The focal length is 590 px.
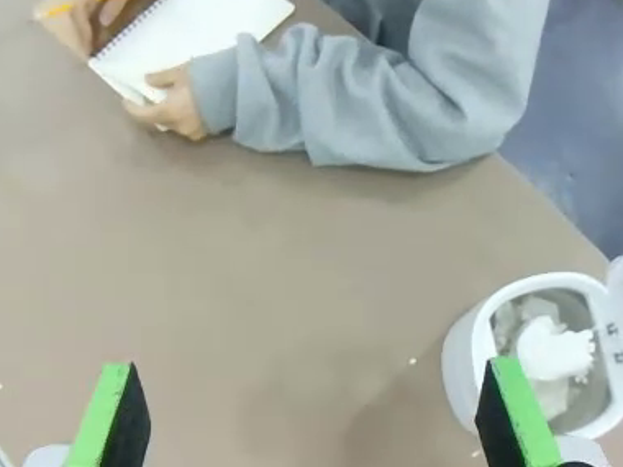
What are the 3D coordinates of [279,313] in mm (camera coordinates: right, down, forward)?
(-31, 77, 567)

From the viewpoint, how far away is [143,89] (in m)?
0.638

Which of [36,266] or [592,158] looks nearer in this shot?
[36,266]

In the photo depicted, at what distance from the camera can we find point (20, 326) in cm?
57.1

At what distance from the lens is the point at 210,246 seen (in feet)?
1.926

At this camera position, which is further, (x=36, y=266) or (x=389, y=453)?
(x=36, y=266)

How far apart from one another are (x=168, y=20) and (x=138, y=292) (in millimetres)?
320

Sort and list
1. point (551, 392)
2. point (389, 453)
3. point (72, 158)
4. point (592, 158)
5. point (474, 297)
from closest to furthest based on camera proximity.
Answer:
point (551, 392) < point (389, 453) < point (474, 297) < point (72, 158) < point (592, 158)

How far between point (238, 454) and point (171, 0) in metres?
0.514

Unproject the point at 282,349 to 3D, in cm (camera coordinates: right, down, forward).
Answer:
(-2.8, 11.0, 55.7)

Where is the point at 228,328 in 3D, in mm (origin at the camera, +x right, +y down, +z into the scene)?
(-80, 91, 564)

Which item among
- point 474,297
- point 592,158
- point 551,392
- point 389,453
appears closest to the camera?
point 551,392

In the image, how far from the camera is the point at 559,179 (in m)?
1.566

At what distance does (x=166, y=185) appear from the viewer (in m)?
0.607

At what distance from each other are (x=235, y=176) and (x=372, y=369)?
0.779ft

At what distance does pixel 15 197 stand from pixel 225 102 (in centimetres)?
26.6

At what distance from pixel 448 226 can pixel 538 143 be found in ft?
3.804

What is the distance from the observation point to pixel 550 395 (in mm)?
436

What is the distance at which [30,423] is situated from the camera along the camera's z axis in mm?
543

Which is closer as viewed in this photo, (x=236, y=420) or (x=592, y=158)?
(x=236, y=420)

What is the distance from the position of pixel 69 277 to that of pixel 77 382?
0.353 ft

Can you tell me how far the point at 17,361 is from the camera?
0.561m

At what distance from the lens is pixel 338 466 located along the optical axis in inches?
20.63
